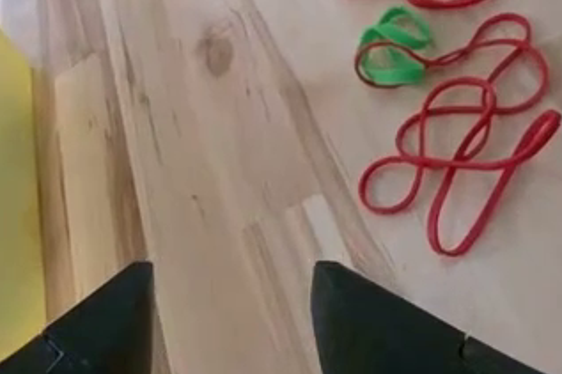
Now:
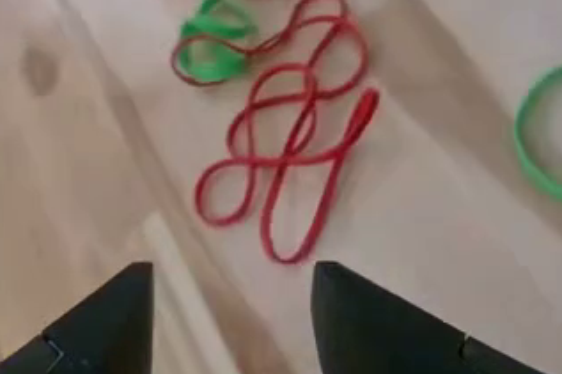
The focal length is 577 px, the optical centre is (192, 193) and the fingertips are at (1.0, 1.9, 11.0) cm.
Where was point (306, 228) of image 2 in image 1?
[469, 227]
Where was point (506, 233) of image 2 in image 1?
out of view
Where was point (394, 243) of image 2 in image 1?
[557, 252]
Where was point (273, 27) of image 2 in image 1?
[455, 43]
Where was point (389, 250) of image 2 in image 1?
[550, 258]
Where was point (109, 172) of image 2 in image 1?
[275, 153]
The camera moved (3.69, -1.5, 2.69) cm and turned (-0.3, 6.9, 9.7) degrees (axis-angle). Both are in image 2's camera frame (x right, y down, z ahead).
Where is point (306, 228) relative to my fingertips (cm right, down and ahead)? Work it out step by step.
In image 1: (469, 227)
Lens distortion: small
Corrected for the turn = (469, 227) rotated by (0.3, -6.9, -9.7) degrees = (389, 183)
Shift in x = 389 − 306 = 83 px
Pixels from centre = 389 − 192 = 197 px
Depth = (focal length × move right − pixels from centre × move ahead) ÷ shift = (577 × 3.69 − 197 × 2.69) ÷ 83 = (2129.13 − 529.93) ÷ 83 = 1599.2 ÷ 83 = 19.3 cm
Right of the camera = (x − centre x) × depth ÷ focal length = (306 − 192) × 19.3 ÷ 577 = 3.8 cm
Down from the camera = (y − centre y) × depth ÷ focal length = (228 − 193) × 19.3 ÷ 577 = 1.2 cm
From the fingertips = (right, down, depth) − fingertips = (3.8, 1.2, 19.3) − (1.0, 1.9, 11.0) = (2.8, -0.7, 8.3) cm
Would closing now pinch that exact spot? no
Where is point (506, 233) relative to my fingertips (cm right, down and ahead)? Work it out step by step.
In image 1: out of view, so can't triangulate
Estimated depth ≈ 16.1 cm
Right of the camera = (x − centre x) × depth ÷ focal length = (506 − 192) × 16.1 ÷ 577 = 8.8 cm
Down from the camera = (y − centre y) × depth ÷ focal length = (233 − 193) × 16.1 ÷ 577 = 1.1 cm
From the fingertips = (right, down, depth) − fingertips = (8.8, 1.1, 16.1) − (1.0, 1.9, 11.0) = (7.8, -0.8, 5.1) cm
Would closing now pinch that exact spot? no
